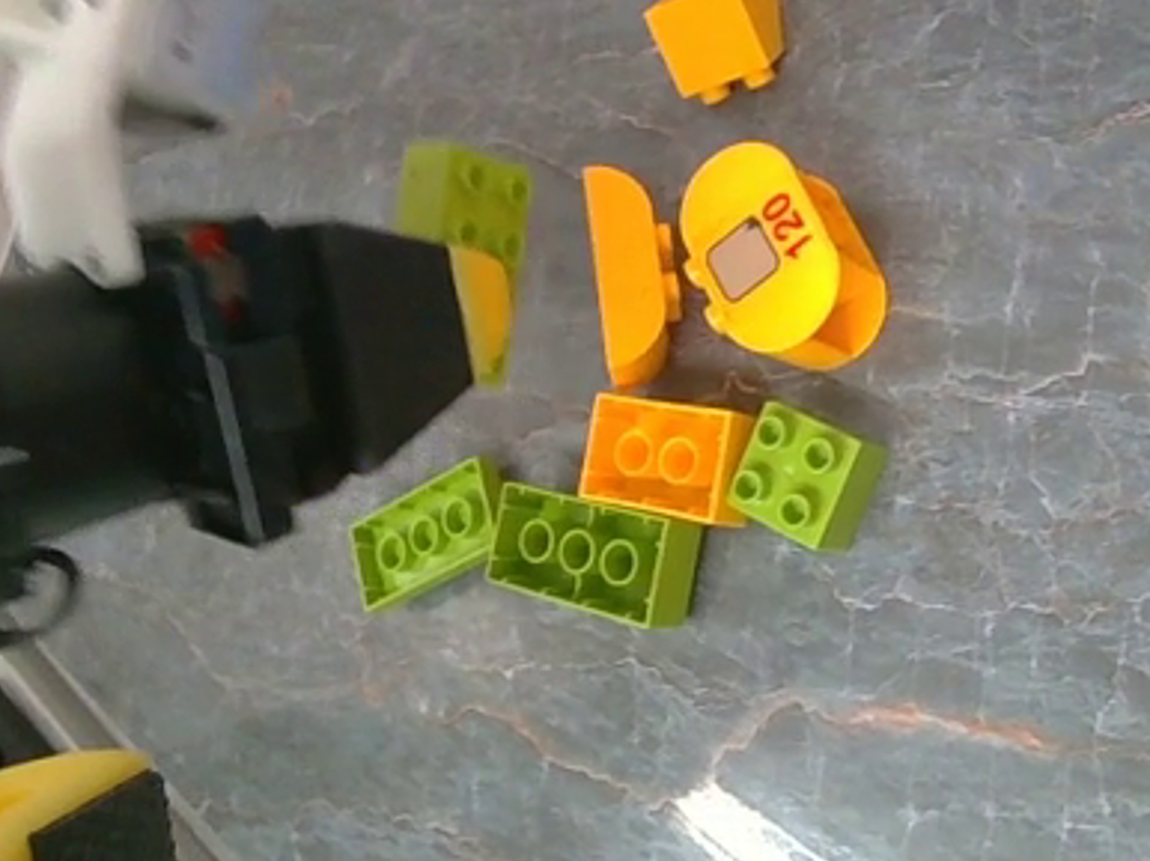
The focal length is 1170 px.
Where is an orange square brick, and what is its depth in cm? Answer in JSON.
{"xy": [665, 454], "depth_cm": 33.5}
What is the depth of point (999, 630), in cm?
29.7
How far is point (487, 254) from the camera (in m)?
0.29
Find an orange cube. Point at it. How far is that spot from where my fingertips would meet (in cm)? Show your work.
Where the fingertips would meet: pixel (711, 806), depth ~ 9.3 cm
Orange cube: pixel (716, 28), depth ~ 35.0 cm
Ahead = object depth - fingertip depth = 35.0 - 9.3 = 25.7 cm
Right of the fingertips ~ 0.3 cm
Down from the fingertips ~ -13.7 cm
Distance = sqrt(ahead**2 + right**2 + down**2) = sqrt(25.7**2 + 0.3**2 + (-13.7)**2) = 29.1 cm
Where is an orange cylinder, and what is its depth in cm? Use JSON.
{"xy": [773, 257], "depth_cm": 31.5}
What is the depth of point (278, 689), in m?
0.44
